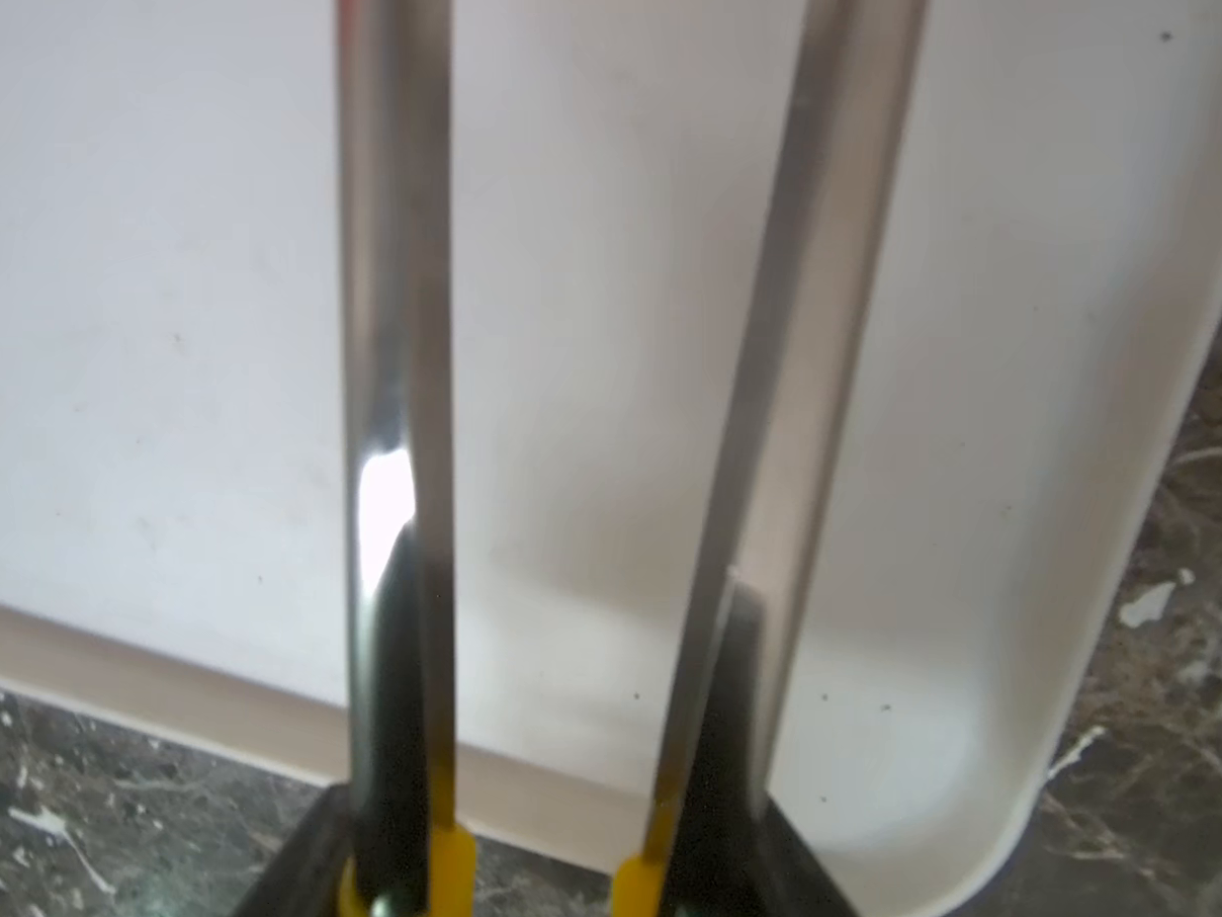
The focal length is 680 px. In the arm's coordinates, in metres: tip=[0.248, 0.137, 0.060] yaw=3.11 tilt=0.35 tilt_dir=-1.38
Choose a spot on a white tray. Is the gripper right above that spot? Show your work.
White tray: at (37, 217)
Going straight down, the gripper lands at: (560, 653)
Gap right in the image ≈ -0.110 m
Gap up in the image ≈ 0.084 m
Image right, in the arm's axes = (cos(yaw), sin(yaw)) = (cos(3.11), sin(3.11)) = (-1.000, 0.032)
Image up, in the arm's axes = (-sin(yaw), cos(yaw)) = (-0.032, -1.000)
Move = gap right × image right + gap up × image up = -0.110 × (-1.000, 0.032) + 0.084 × (-0.032, -1.000) = (0.107, -0.088) m
Target = tip + move = (0.248, 0.137) + (0.107, -0.088) = (0.355, 0.049) m
Length of the move = √(0.107² + (-0.088)²) = 0.139 m
Lined up (within 0.02 m)? 0.139 ≥ 0.02, so no
